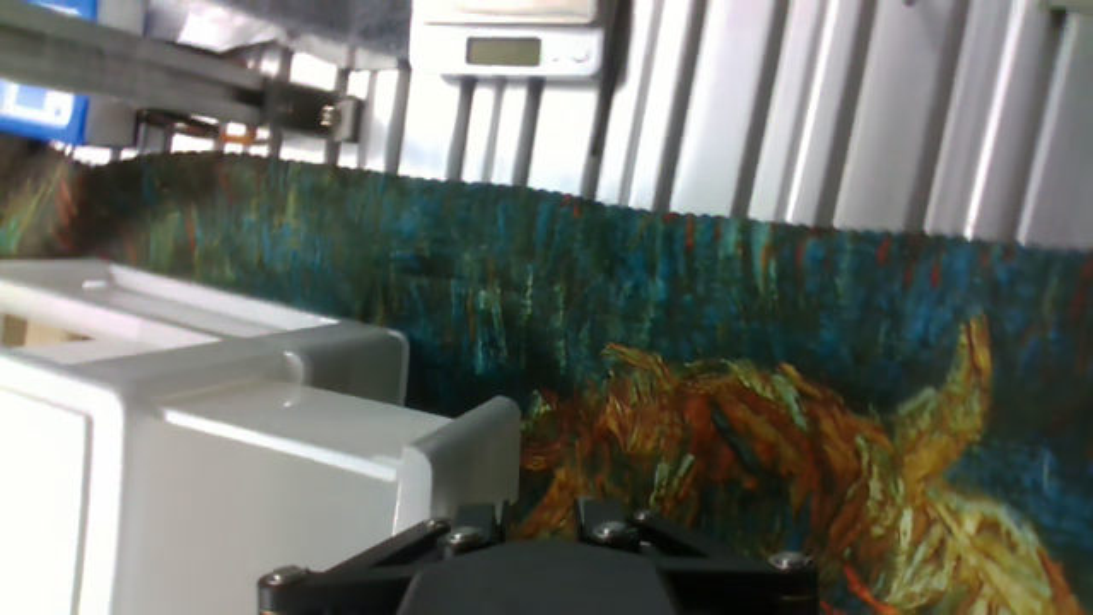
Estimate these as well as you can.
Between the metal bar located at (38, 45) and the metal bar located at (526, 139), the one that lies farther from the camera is the metal bar located at (526, 139).
